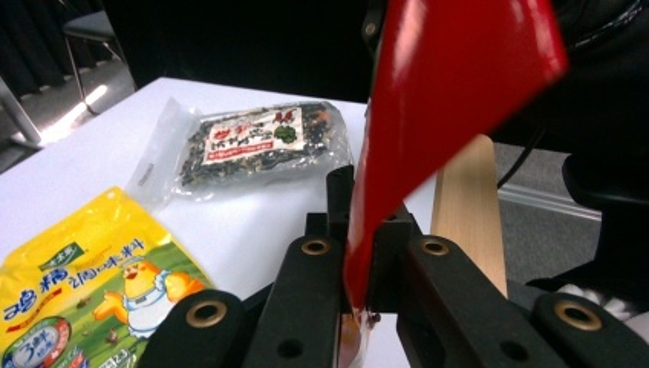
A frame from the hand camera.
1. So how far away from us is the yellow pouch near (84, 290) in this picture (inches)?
approx. 10 in
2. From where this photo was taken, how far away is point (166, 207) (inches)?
approx. 14 in
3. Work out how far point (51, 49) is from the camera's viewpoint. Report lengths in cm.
approx. 199 cm
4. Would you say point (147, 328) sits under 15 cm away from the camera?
nope
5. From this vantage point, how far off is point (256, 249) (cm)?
approx. 31 cm
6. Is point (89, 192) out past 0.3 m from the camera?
yep
